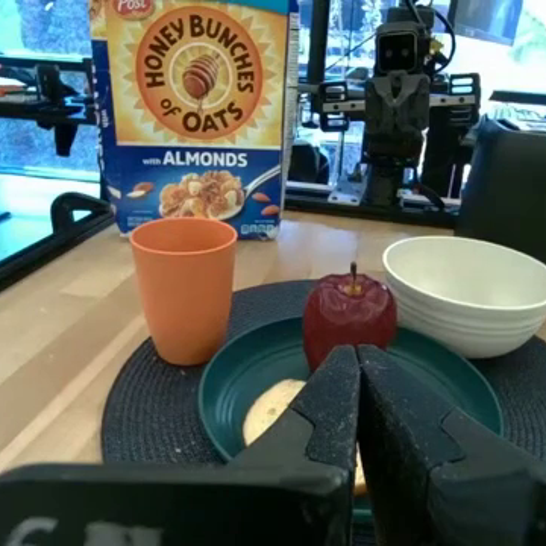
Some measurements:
Q1. If the red fruit at (351,305) were shoved straight toward the cup, which way would it slide in the camera's view, right or left?
A1. left

Q2. Seen from the camera, in which direction would pushing the cup sideways never bring it nearer to the red fruit at (351,305): left or right?
A2. left

